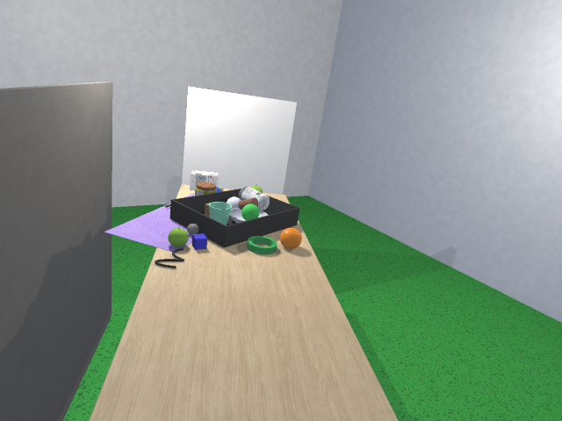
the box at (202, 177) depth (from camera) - 1.8 meters
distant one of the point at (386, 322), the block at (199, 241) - the point at (386, 322)
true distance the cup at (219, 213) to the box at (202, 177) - 0.5 meters
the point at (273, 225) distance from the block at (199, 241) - 0.3 meters
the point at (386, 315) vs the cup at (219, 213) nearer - the cup at (219, 213)
